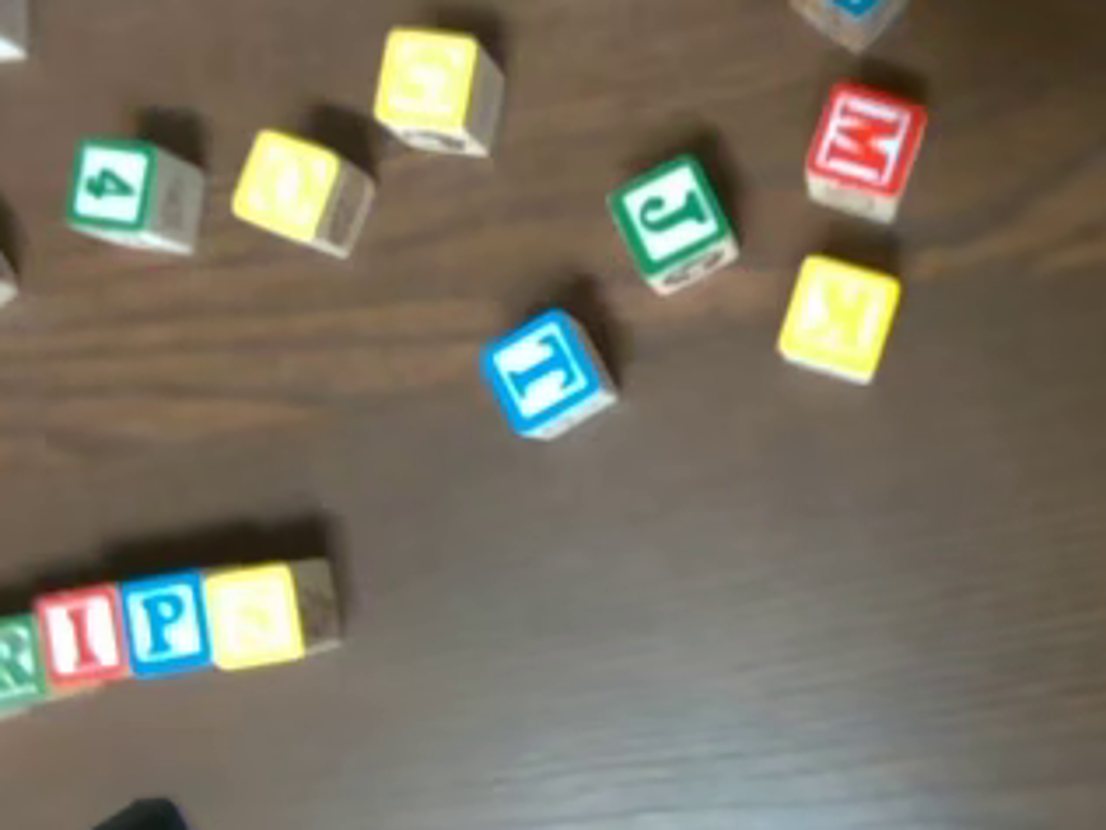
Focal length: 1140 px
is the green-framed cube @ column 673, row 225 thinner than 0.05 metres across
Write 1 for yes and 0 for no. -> 1
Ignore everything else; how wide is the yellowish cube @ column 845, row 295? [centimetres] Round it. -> 3 centimetres or so.
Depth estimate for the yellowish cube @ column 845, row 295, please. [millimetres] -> I'd estimate 343 millimetres.
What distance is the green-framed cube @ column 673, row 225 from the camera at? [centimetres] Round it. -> 35 centimetres or so.
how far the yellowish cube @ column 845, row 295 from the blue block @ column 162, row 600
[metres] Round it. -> roughly 0.24 metres
